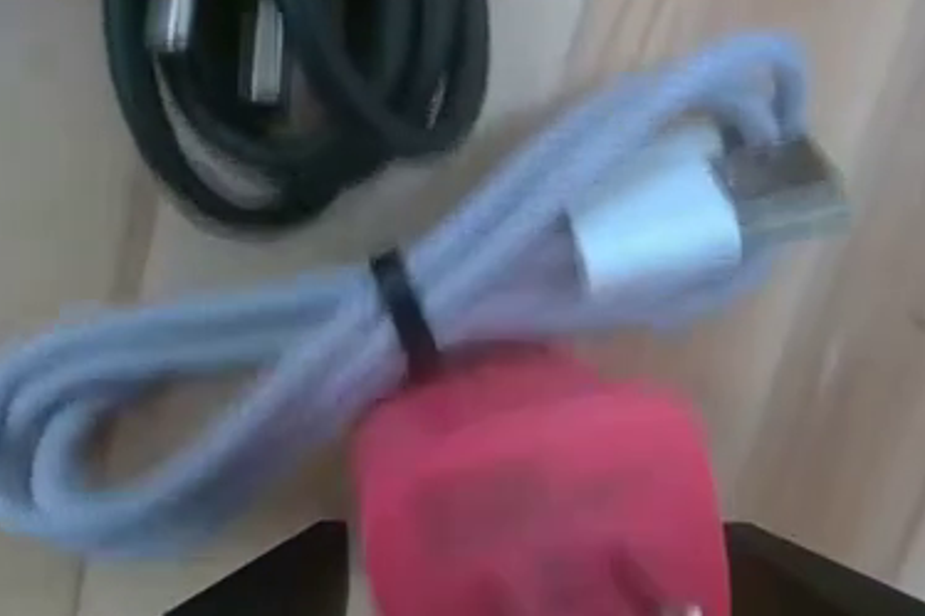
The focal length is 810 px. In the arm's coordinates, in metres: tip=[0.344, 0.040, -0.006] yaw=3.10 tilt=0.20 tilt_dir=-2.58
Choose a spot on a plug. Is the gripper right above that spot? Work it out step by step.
Plug: pixel (535, 545)
Spot straight below the gripper: (534, 550)
Error right in the image ≈ -0.009 m
Error up in the image ≈ 0.016 m
Image right, in the arm's axes = (cos(yaw), sin(yaw)) = (cos(3.10), sin(3.10)) = (-0.999, 0.042)
Image up, in the arm's axes = (-sin(yaw), cos(yaw)) = (-0.042, -0.999)
Move = error right * image right + error up * image up = -0.009 * (-0.999, 0.042) + 0.016 * (-0.042, -0.999) = (0.008, -0.016) m
Target = tip + move = (0.344, 0.040) + (0.008, -0.016) = (0.352, 0.024) m
Distance to move = sqrt(0.008^2 + (-0.016)^2) = 0.018 m
Lined up (within 0.02 m)? 0.018 < 0.02, so yes
